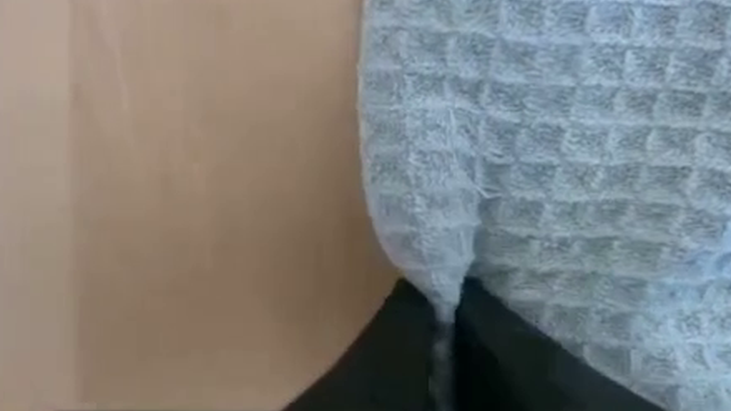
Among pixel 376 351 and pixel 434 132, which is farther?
pixel 434 132

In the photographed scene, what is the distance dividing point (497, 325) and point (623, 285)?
0.037 m

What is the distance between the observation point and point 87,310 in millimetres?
101

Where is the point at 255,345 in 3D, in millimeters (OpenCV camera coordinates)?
(-21, 27, 104)

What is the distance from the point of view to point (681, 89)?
0.330 ft

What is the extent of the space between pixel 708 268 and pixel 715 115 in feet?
0.098

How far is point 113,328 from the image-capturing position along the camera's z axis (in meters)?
0.102

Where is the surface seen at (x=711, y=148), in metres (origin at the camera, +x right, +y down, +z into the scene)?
(0.066, -0.011, 0.101)

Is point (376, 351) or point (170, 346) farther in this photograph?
point (170, 346)

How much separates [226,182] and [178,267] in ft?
0.061

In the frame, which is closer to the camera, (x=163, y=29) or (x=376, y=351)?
(x=376, y=351)

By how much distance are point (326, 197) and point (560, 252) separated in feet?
0.153

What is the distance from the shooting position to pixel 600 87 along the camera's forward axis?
0.100 m

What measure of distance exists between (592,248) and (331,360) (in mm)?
55

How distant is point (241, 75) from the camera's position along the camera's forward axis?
98 mm

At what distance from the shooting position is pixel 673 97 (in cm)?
10.1

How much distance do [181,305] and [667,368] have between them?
9.8cm

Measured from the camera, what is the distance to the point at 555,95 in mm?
99

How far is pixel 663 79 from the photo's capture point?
0.329 feet

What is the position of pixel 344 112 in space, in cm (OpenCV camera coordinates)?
(-0.4, -1.7, 10.0)

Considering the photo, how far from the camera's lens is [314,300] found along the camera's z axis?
104 millimetres
